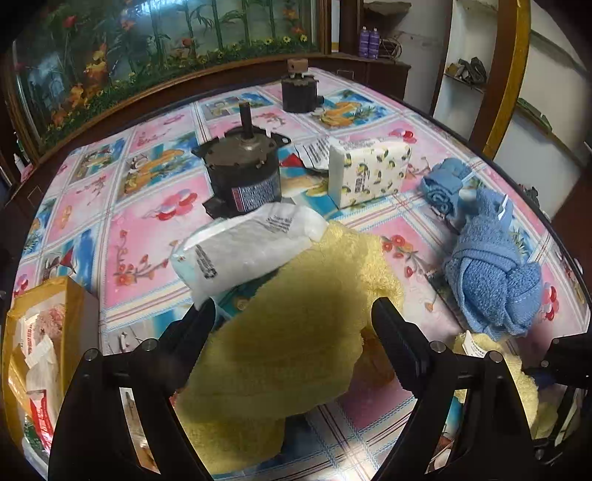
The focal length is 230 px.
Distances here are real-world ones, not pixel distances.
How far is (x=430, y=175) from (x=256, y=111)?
0.29 metres

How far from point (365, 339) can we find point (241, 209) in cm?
12.7

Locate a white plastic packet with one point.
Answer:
(244,248)

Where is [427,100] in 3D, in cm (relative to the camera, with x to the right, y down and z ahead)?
(87.6, -92.5, 108.7)

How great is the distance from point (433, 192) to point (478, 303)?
4.46 inches

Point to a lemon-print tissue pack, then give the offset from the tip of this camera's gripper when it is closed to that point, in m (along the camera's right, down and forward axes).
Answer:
(366, 170), offset (0.057, -0.090, 0.032)

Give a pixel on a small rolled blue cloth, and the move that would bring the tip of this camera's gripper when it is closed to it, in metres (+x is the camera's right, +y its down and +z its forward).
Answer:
[444,185], offset (0.136, -0.086, 0.038)

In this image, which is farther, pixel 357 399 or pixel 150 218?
pixel 150 218

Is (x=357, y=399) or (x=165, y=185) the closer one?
(x=357, y=399)

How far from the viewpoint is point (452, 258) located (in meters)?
0.12

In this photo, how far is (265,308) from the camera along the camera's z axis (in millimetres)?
94

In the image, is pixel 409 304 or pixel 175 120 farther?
pixel 175 120

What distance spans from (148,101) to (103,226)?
0.98 m

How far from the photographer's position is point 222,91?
0.43m

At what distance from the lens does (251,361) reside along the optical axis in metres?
0.09

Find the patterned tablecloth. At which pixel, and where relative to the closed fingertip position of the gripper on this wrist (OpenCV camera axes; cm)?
[148,229], offset (-13.6, -4.6, 5.3)

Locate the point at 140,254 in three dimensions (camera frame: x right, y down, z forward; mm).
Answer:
(-134, 11, 167)

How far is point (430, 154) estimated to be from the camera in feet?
0.78

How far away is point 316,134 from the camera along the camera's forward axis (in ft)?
0.90

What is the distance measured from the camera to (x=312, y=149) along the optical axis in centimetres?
23.3

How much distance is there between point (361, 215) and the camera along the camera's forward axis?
18.6 cm
